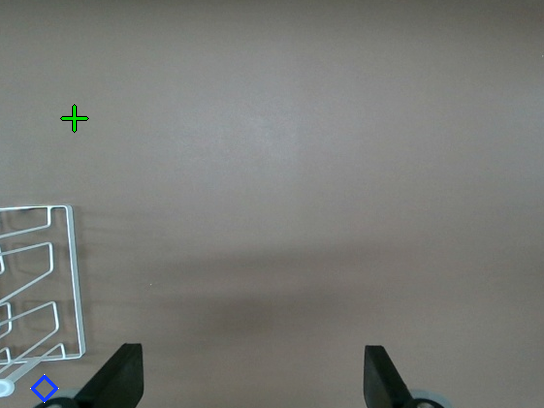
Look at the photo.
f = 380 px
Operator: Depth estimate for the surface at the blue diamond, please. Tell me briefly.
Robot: Maybe 0.567 meters.
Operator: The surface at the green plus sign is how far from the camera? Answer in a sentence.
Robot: It's roughly 0.540 meters from the lens.
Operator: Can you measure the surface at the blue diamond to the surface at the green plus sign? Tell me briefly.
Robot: About 0.407 meters, straight-line.
